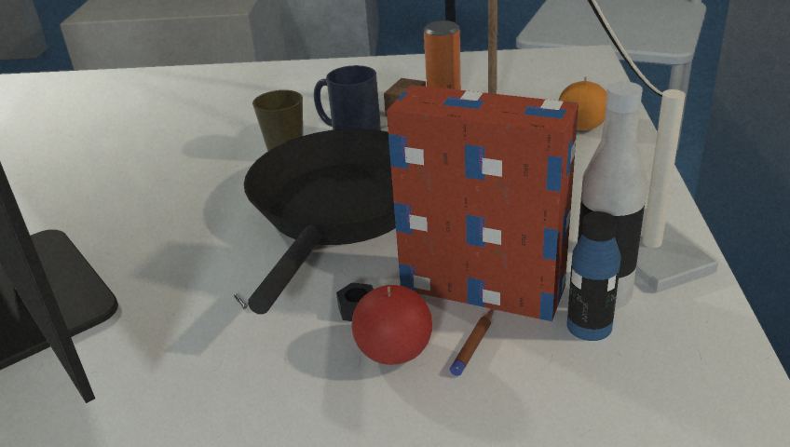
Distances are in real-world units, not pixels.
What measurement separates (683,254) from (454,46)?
1.550ft

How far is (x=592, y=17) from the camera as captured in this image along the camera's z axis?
2.090m

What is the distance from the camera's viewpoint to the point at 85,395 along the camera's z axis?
620mm

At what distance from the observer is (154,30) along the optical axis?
244.9 centimetres

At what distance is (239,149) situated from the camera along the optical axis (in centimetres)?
113.4

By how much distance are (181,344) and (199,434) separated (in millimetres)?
128

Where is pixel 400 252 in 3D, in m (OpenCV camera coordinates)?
(0.005, 0.031, 0.805)

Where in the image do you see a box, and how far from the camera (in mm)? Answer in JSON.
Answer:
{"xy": [483, 196], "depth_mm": 725}

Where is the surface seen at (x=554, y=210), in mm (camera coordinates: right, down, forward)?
(146, -12, 702)

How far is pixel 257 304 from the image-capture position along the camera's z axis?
72.6 centimetres

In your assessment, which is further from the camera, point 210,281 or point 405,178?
point 210,281

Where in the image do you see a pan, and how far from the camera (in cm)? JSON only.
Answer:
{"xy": [320, 194], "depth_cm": 100.5}

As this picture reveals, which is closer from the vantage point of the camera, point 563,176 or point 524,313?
point 563,176

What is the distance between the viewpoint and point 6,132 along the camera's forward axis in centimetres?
123.6

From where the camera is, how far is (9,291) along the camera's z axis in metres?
0.861

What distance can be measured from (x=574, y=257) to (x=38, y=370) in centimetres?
53.8

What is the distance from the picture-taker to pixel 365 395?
0.709m

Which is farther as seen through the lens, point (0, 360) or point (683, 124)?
point (683, 124)

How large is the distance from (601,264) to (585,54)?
0.744 metres
